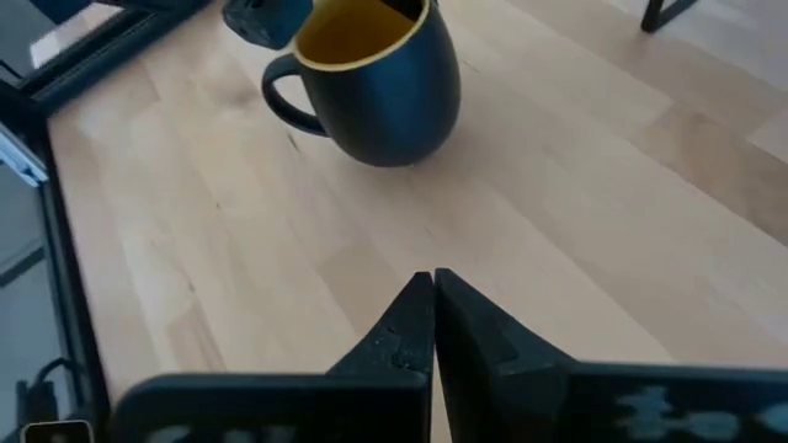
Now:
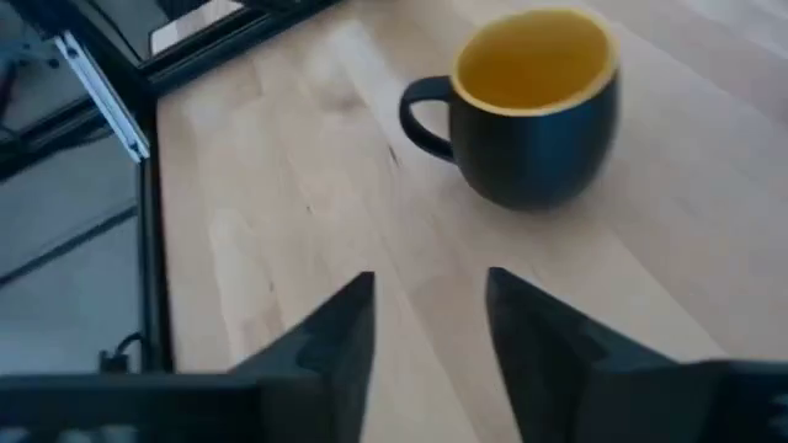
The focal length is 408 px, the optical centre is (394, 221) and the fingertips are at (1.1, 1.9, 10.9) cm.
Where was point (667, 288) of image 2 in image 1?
[536, 225]
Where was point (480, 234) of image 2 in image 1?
[374, 200]
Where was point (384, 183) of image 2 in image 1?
[286, 170]
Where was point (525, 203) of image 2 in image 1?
[395, 158]
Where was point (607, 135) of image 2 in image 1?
[448, 75]
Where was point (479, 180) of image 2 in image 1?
[351, 147]
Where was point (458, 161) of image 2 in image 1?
[329, 133]
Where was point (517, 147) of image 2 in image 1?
[366, 101]
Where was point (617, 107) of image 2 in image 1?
[448, 46]
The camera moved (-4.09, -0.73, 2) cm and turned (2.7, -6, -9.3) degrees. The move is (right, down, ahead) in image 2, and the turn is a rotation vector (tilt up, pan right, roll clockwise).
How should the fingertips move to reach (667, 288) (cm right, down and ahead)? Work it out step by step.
Same point in image 1: (536, 225)
Lens distortion: small
Corrected for the turn = (536, 225) rotated by (-2.7, 6, 9.3) degrees = (582, 272)
Disparity in x = 582 - 667 = -85 px
Pixels from centre = 582 - 394 = 188 px
Depth = (focal length * move right - pixels from centre * move ahead) / disparity = (408 * (-4.09) - 188 * 2) / (-85) = (-1668.72 - 376) / (-85) = -2044.72 / (-85) = 24.1 cm
Right of the camera ≈ 16.4 cm
Down from the camera ≈ 4.0 cm
Offset = (right, down, depth) - fingertips = (16.4, 4.0, 24.1) - (1.1, 1.9, 10.9) = (15.3, 2.1, 13.2) cm
If I closed now, would that point be between the fingertips? no
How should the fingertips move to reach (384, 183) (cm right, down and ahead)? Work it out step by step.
Same point in image 1: (286, 170)
Lens distortion: small
Corrected for the turn = (286, 170) rotated by (-2.7, 6, 9.3) degrees = (339, 177)
Disparity in x = 339 - 384 = -45 px
Pixels from centre = 339 - 394 = -55 px
Depth = (focal length * move right - pixels from centre * move ahead) / disparity = (408 * (-4.09) - (-55) * 2) / (-45) = (-1668.72 - (-110)) / (-45) = -1558.72 / (-45) = 34.6 cm
Right of the camera = (x - centre x) * depth / focal length = (384 - 394) * 34.6 / 408 = -0.8 cm
Down from the camera = (y - centre y) * depth / focal length = (183 - 221) * 34.6 / 408 = -3.2 cm
Offset = (right, down, depth) - fingertips = (-0.8, -3.2, 34.6) - (1.1, 1.9, 10.9) = (-1.9, -5.1, 23.7) cm
If I closed now, would that point be between the fingertips? no
